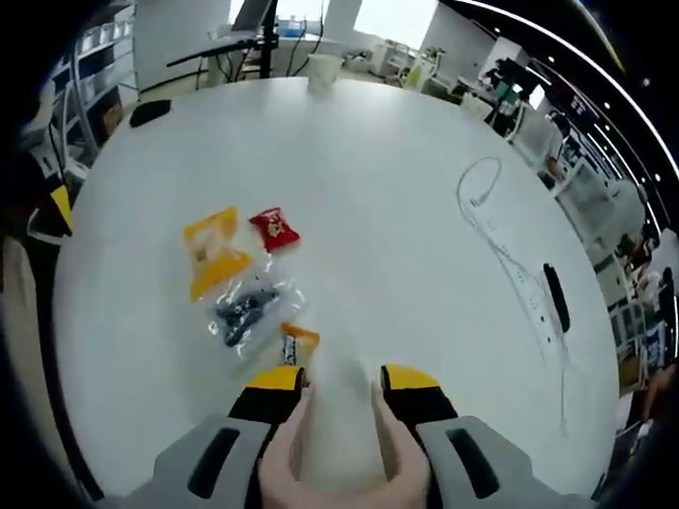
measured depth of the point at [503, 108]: 229 cm
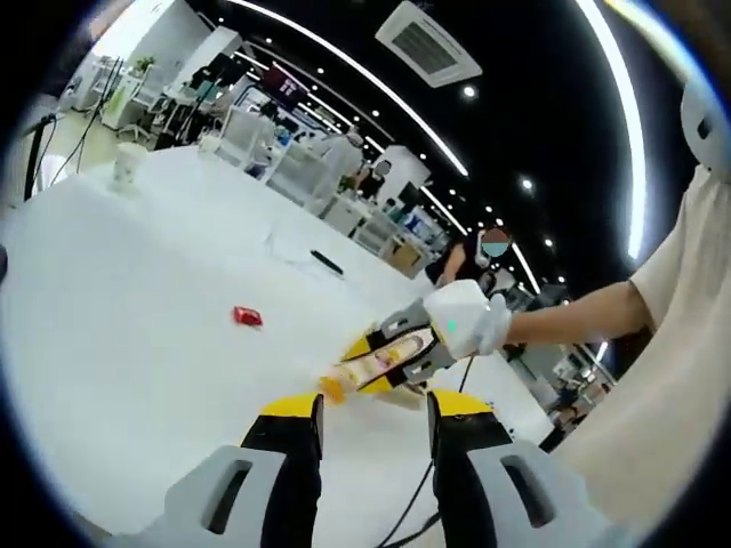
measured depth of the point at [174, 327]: 21 cm
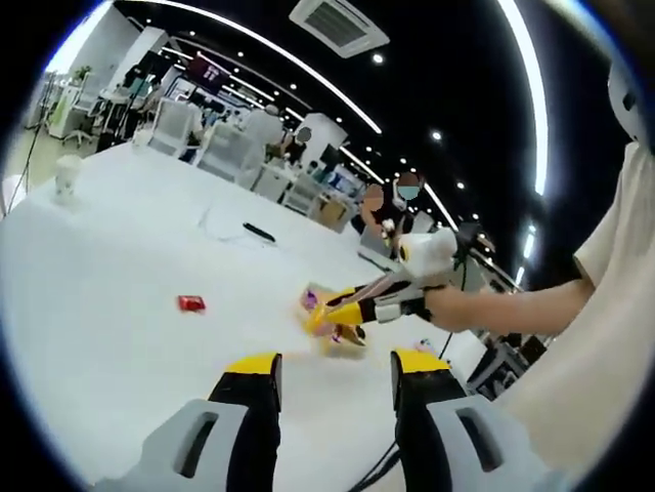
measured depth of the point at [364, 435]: 25 cm
